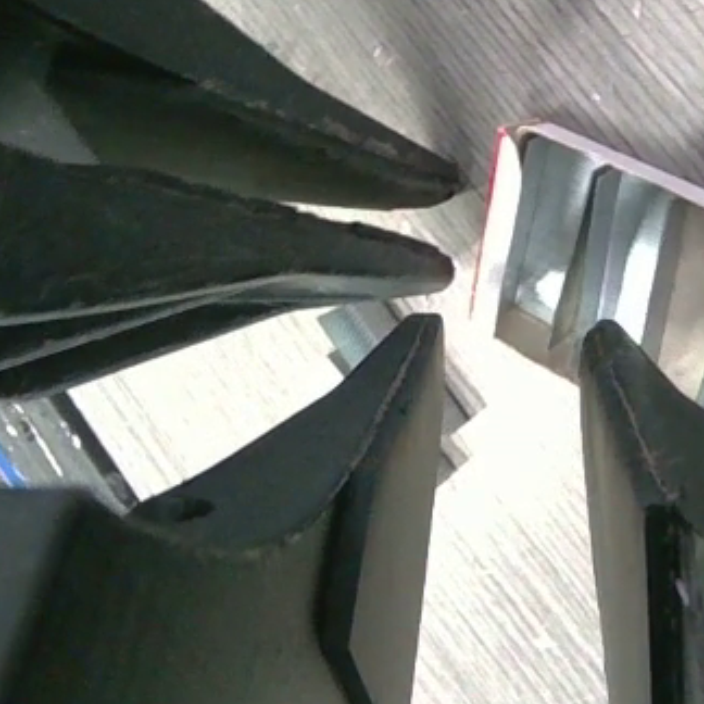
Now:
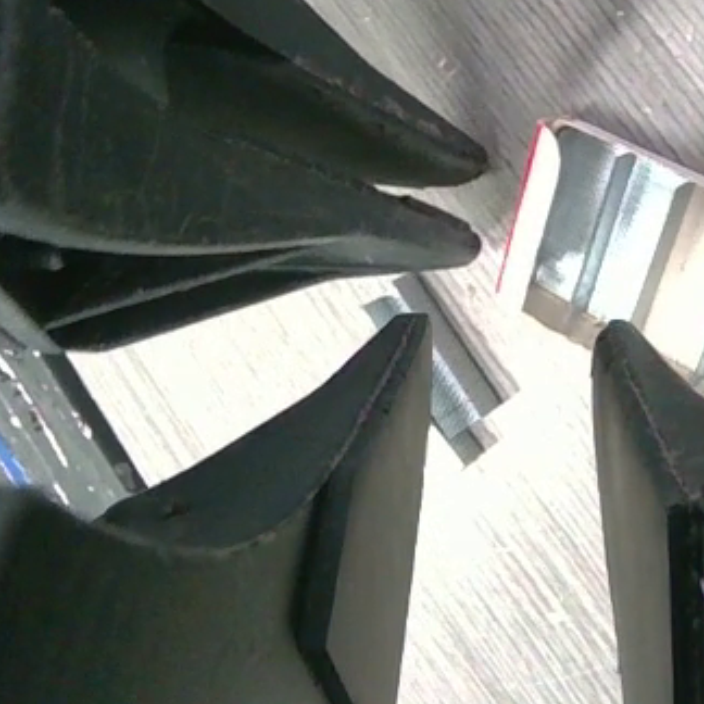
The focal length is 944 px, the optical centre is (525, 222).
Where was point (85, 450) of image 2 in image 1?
[76, 460]
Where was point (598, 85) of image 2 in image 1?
[541, 71]
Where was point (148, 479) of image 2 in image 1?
[138, 487]
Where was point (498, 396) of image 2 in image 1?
[465, 413]
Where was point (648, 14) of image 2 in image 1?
out of view
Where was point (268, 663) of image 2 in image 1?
on the gripper
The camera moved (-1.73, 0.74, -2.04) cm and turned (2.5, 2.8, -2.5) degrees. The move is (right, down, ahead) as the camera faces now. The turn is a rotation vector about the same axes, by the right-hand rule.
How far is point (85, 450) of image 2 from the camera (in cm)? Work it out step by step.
Same point in image 1: (76, 460)
Lens distortion: small
With the camera's turn undone = (76, 460) rotated by (-2.5, -2.8, 2.5) degrees = (1, 489)
Shift in x = 1 - 85 = -84 px
Pixels from centre = 1 - 525 = -524 px
Depth = (focal length * move right - pixels from centre * move ahead) / shift = (944 * (-1.73) - (-524) * (-2.04)) / (-84) = (-1633.12 - 1068.96) / (-84) = -2702.08 / (-84) = 32.2 cm
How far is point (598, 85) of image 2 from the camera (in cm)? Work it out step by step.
Same point in image 1: (541, 71)
Lens distortion: small
With the camera's turn undone = (541, 71) rotated by (-2.5, -2.8, 2.5) degrees = (501, 113)
Shift in x = 501 - 598 = -97 px
Pixels from centre = 501 - 525 = -24 px
Depth = (focal length * move right - pixels from centre * move ahead) / shift = (944 * (-1.73) - (-24) * (-2.04)) / (-97) = (-1633.12 - 48.96) / (-97) = -1682.08 / (-97) = 17.3 cm
